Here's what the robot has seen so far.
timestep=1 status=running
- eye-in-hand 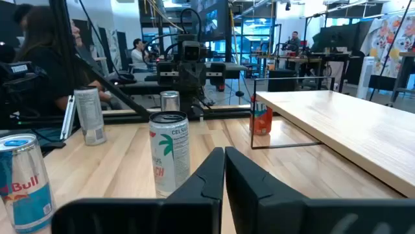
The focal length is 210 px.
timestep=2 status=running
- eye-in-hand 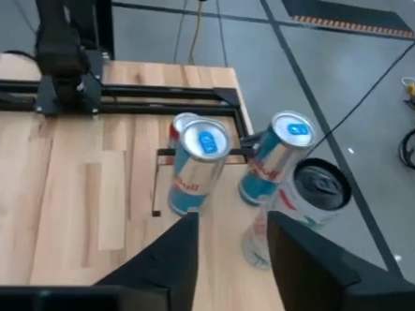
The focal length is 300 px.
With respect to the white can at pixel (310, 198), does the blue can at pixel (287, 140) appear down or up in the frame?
up
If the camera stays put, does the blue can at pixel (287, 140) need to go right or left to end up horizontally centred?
left
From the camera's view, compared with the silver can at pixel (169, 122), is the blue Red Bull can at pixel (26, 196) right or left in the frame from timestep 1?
left
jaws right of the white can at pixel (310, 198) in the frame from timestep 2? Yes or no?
no
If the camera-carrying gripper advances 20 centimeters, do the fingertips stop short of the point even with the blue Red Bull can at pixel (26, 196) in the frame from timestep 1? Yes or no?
no
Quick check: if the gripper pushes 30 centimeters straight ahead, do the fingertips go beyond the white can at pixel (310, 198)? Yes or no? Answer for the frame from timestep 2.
yes
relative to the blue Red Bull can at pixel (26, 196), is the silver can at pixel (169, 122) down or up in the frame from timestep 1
up
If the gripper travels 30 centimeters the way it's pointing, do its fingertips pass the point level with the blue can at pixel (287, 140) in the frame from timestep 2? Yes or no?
yes
